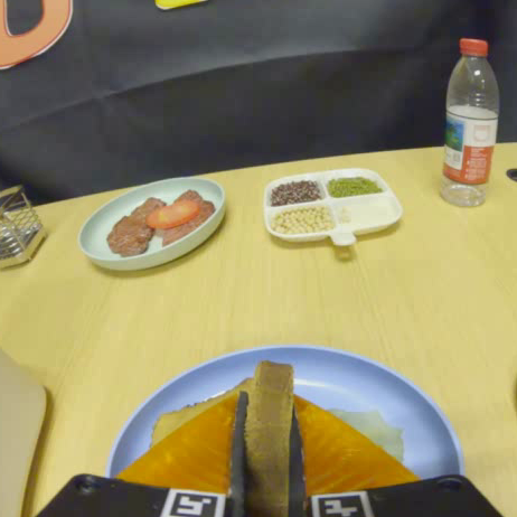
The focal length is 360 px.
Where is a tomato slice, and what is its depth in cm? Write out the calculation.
Position in the image: (174, 214)
Edges: (148, 224), (200, 204)
Size in pixels = √((200 − 148)² + (224 − 204)²) = 56 px
Physical size ≈ 7.2 cm
Distance = focal length × physical size / size in pixels = 360 × 7.2 / 56 = 46.3 cm
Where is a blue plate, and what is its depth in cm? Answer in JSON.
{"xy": [342, 382], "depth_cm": 21.3}
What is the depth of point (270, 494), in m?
0.075
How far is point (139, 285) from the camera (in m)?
0.358
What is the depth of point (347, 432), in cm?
10.4
